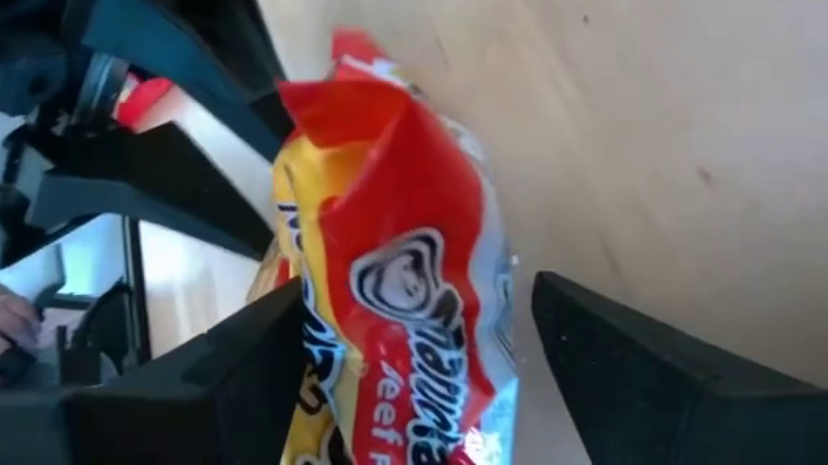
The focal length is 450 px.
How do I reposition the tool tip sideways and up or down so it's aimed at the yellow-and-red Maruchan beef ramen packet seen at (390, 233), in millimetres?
left: 10, up: 28
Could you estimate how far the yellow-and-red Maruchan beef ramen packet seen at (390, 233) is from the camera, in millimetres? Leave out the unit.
72
